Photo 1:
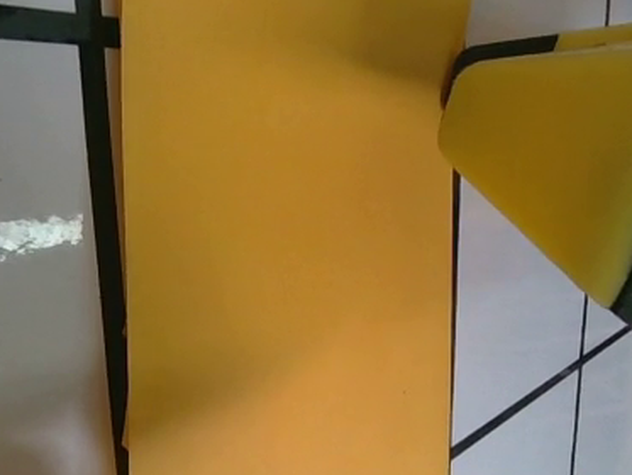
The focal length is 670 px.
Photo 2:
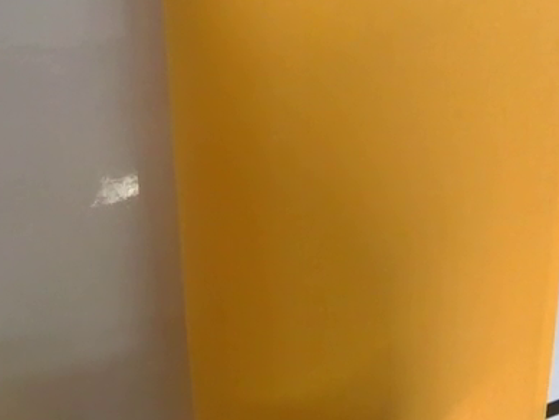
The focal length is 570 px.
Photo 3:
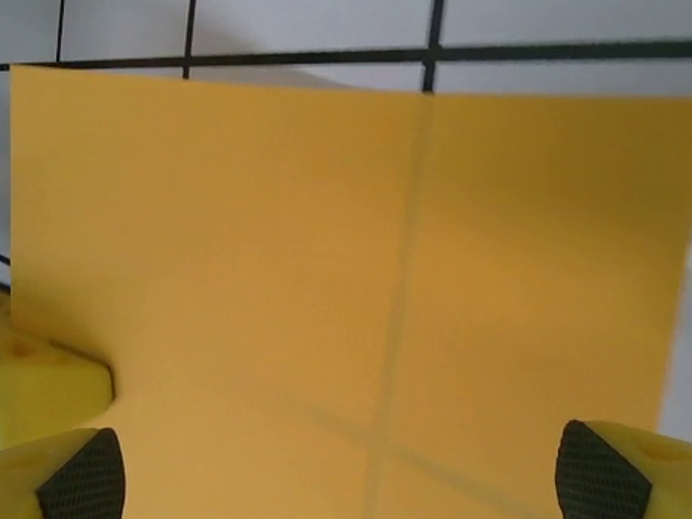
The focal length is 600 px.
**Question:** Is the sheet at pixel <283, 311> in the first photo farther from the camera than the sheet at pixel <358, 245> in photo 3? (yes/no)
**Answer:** No

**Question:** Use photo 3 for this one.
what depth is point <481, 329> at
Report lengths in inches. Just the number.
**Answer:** 5.5

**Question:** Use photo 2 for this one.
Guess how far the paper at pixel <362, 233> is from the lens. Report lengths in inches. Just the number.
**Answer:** 3.4

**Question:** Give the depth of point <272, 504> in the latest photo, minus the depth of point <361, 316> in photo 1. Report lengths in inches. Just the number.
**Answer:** 1.7

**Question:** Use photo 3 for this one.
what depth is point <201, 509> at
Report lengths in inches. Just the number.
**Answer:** 7.7

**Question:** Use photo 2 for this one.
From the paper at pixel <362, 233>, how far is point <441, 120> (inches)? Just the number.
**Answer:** 0.9

